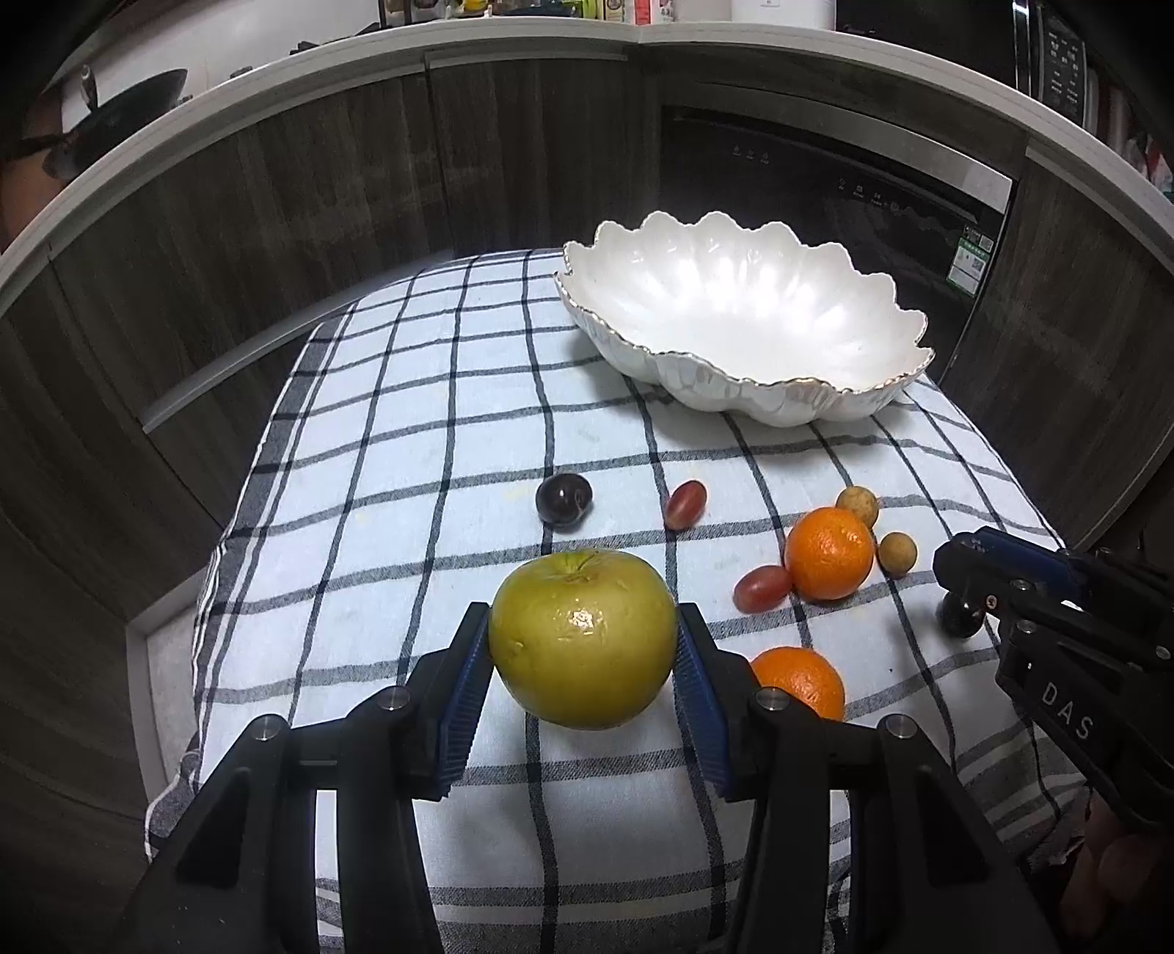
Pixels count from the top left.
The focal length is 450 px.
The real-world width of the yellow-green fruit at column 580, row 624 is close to 43 millimeters.
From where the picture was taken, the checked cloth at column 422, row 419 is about 293 millimeters away.
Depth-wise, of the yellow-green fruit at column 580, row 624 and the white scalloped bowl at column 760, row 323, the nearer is the yellow-green fruit.
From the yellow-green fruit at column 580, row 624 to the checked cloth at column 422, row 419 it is 242 millimeters.
